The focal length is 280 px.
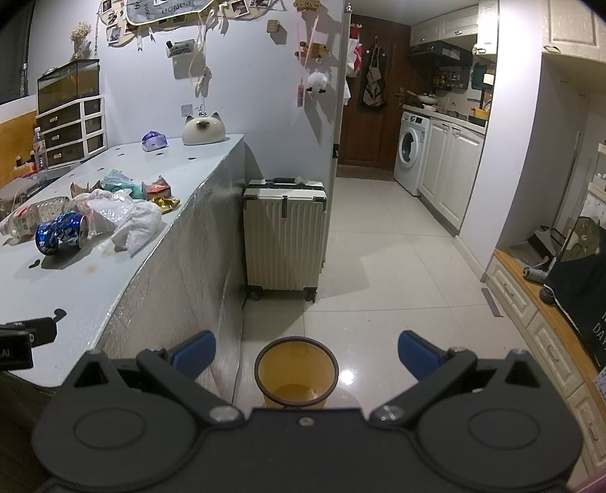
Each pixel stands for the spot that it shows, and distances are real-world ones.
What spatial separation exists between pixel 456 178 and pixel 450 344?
53.98 inches

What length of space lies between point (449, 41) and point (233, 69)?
7.343ft

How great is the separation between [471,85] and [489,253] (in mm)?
1871

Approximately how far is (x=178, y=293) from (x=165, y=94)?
1.059 meters

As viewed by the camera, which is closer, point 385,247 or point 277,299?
point 277,299

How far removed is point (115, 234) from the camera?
1.197 feet

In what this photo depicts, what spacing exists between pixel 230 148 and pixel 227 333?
2.093ft

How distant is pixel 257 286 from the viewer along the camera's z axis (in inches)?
53.36

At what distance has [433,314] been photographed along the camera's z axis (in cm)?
137.0

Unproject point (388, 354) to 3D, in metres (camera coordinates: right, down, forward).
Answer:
(0.348, 0.397, 1.158)

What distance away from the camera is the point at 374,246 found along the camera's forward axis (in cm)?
188.8

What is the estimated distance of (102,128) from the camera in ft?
3.272

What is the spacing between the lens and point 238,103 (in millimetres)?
1063

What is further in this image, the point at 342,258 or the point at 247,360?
the point at 342,258

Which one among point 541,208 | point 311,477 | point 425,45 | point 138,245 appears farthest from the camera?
point 425,45

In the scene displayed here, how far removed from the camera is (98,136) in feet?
3.248

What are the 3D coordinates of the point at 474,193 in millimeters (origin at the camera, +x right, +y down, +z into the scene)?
(1156, -489, 1684)

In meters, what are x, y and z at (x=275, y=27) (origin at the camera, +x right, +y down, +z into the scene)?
(-0.142, -0.984, 0.867)

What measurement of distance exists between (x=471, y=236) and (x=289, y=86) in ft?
5.032

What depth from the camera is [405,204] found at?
2.553 m

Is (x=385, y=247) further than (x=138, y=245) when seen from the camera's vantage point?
Yes

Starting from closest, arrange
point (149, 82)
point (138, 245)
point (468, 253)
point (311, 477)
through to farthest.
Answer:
point (311, 477) → point (138, 245) → point (149, 82) → point (468, 253)

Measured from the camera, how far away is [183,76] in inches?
37.66
